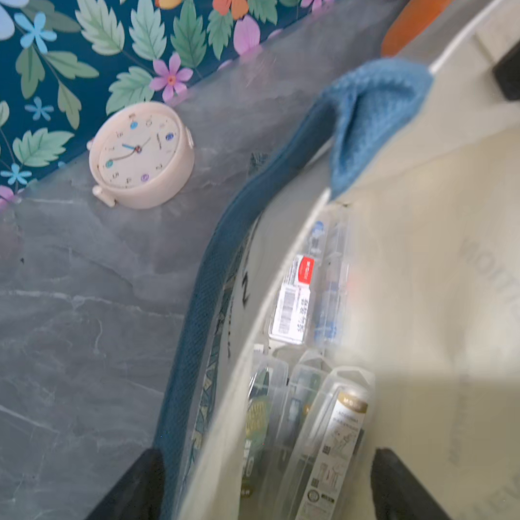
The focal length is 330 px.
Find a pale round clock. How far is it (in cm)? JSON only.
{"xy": [142, 154], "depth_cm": 40.0}
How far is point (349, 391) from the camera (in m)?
0.277
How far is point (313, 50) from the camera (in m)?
0.447
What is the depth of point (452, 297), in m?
0.229
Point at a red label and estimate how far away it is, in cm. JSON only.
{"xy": [297, 302], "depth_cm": 31.9}
